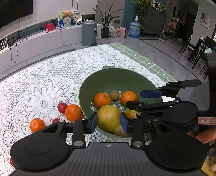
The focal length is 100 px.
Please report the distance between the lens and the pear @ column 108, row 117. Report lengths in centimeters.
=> About 20 cm from the camera.
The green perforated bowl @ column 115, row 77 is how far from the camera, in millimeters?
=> Somewhere near 299 mm.
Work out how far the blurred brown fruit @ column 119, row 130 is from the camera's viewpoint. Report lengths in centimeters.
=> Its depth is about 19 cm.
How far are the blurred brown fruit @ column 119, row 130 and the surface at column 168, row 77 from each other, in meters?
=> Around 0.41 m, point to point.
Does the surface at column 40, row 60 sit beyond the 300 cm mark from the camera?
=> nope
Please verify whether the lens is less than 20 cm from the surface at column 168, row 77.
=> nope
